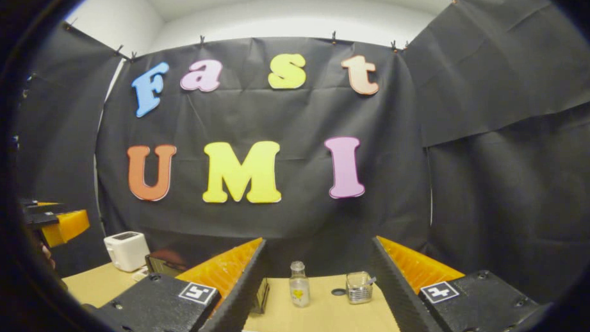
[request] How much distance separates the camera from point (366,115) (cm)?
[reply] approximately 97.8cm
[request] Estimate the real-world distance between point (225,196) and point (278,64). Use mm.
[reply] approximately 846mm
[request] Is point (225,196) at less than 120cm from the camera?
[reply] yes
